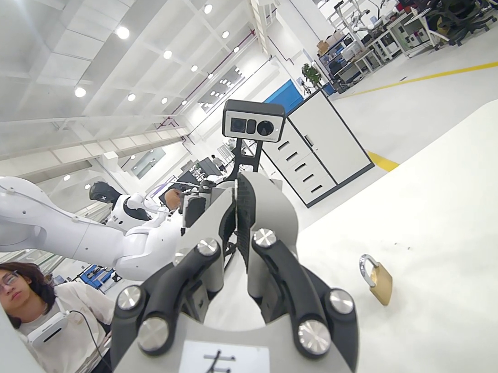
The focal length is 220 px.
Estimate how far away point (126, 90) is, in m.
4.89
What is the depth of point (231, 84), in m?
6.34
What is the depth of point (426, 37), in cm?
362.3
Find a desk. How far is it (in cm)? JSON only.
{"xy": [433, 212], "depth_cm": 32.0}
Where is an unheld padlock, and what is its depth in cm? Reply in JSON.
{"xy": [375, 283], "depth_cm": 27.0}
